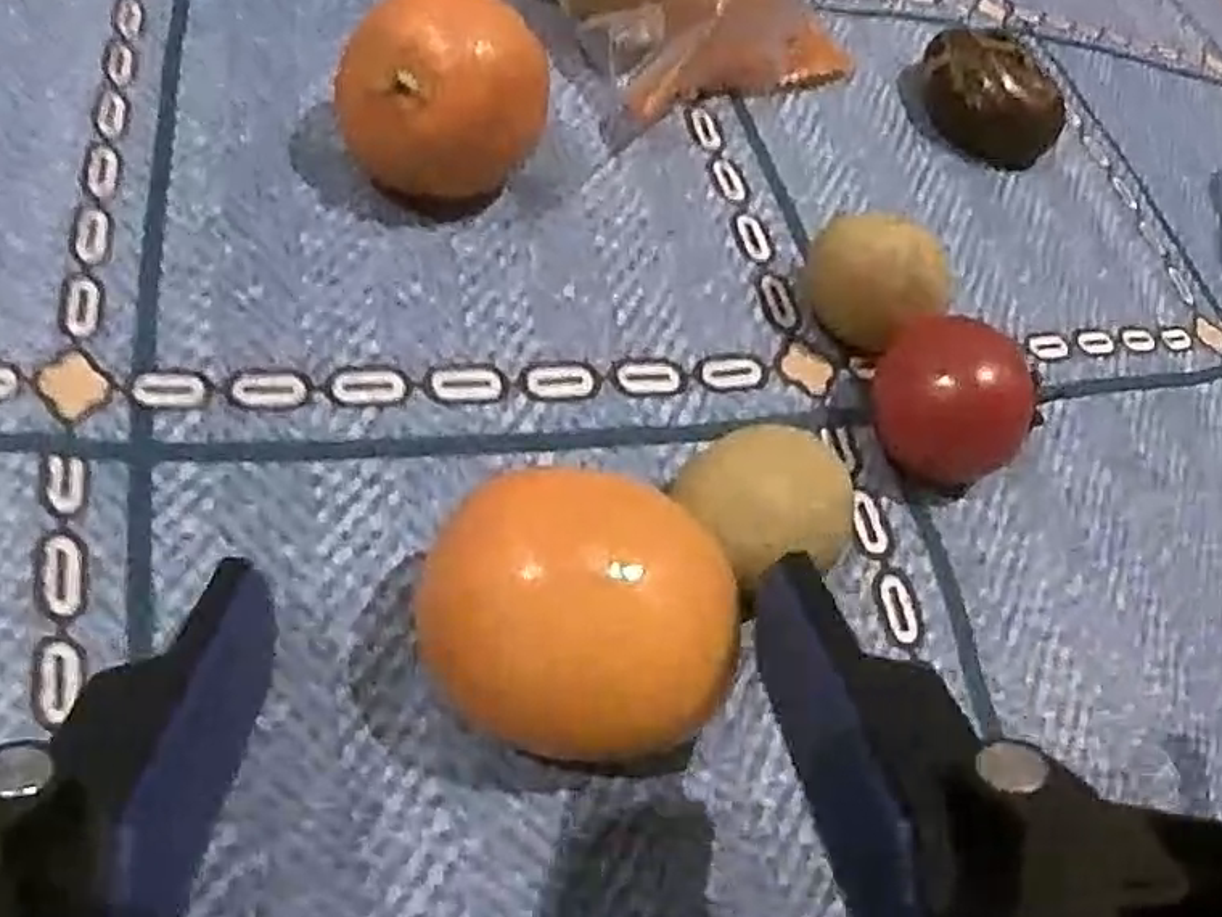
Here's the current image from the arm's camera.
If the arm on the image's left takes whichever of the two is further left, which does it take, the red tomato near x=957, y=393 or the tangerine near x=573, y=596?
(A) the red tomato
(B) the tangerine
B
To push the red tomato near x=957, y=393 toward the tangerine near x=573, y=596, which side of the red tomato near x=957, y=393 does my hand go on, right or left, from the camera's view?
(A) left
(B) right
B
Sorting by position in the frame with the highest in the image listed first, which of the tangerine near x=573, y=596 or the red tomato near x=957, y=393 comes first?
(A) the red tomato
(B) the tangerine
A
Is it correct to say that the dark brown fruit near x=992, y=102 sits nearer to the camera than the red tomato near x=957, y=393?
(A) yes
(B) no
B
